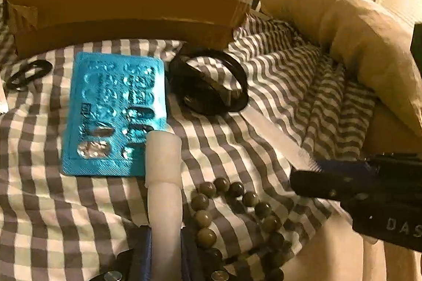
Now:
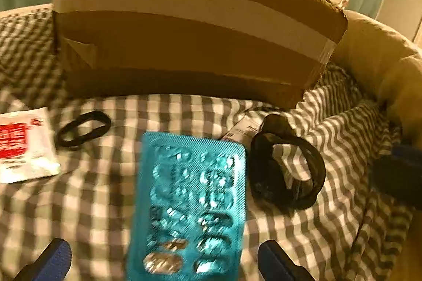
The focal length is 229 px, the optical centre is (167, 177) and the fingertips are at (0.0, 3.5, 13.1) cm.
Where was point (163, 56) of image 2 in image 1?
[93, 10]
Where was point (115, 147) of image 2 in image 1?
[55, 84]
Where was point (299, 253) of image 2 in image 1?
[233, 156]
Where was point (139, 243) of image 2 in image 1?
[72, 137]
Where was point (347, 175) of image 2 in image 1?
[284, 97]
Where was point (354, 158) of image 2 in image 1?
[291, 85]
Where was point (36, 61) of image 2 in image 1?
out of view
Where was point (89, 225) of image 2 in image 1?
[30, 140]
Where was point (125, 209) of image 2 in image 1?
[61, 126]
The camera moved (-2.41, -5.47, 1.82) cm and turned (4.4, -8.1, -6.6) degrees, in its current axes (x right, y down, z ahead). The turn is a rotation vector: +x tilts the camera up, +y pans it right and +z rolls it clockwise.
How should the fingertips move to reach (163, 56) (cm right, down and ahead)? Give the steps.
In image 1: (93, 10)
Lens distortion: too large to triangulate
Depth by eye: about 16.5 cm
Right of the camera: about -0.3 cm
Down from the camera: about -9.6 cm
From the fingertips = (right, down, depth) - fingertips = (-0.3, -9.6, 16.5) - (0.0, 3.5, 13.1) = (-0.3, -13.1, 3.4) cm
Between the fingers? no
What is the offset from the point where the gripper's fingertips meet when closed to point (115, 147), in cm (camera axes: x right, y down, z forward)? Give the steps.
In image 1: (55, 84)
Lens distortion: too large to triangulate
Depth by eye: about 16.9 cm
Right of the camera = (x - centre x) * depth / focal length = (115 - 167) * 16.9 / 229 = -3.8 cm
Down from the camera = (y - centre y) * depth / focal length = (147 - 177) * 16.9 / 229 = -2.2 cm
From the fingertips = (right, down, depth) - fingertips = (-3.8, -2.2, 16.9) - (0.0, 3.5, 13.1) = (-3.8, -5.7, 3.8) cm
Between the fingers? no
